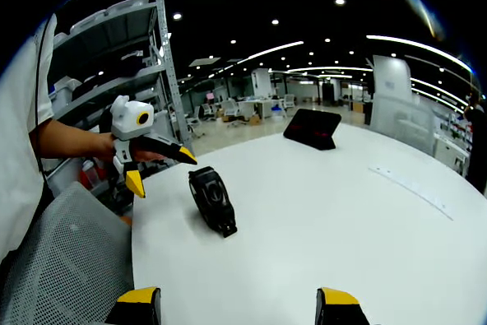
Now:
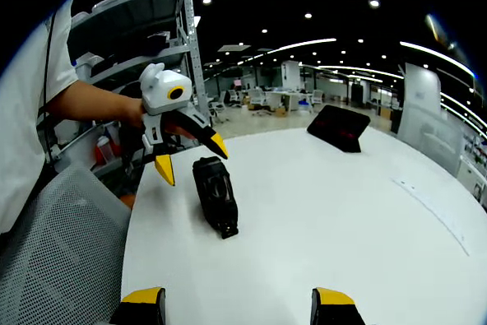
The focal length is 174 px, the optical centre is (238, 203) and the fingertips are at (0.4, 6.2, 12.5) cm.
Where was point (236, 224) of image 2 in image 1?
[234, 223]
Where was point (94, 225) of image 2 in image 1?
[98, 243]
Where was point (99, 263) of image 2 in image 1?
[107, 281]
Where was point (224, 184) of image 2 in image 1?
[220, 189]
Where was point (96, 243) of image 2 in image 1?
[102, 261]
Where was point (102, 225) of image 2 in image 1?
[106, 243]
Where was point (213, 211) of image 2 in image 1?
[212, 214]
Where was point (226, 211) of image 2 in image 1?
[222, 214]
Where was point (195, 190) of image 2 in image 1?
[191, 198]
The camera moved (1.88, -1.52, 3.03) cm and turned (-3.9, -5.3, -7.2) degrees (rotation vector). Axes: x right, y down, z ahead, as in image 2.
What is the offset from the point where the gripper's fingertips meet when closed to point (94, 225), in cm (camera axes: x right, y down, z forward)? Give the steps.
Same point in image 1: (98, 243)
Lens distortion: too large to triangulate
Depth ≈ 21.5 cm
Right of the camera ≈ -24.1 cm
Down from the camera ≈ 3.6 cm
From the fingertips = (right, down, depth) - fingertips = (-24.1, 3.6, 21.5) - (0.4, 6.2, 12.5) = (-24.5, -2.6, 9.0) cm
Is that point where the fingertips would close? no
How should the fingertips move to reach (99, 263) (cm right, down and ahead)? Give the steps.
Same point in image 1: (107, 281)
Lens distortion: too large to triangulate
Depth ≈ 18.8 cm
Right of the camera ≈ -21.0 cm
Down from the camera ≈ 9.0 cm
From the fingertips = (right, down, depth) - fingertips = (-21.0, 9.0, 18.8) - (0.4, 6.2, 12.5) = (-21.4, 2.8, 6.3) cm
Is that point where the fingertips would close? no
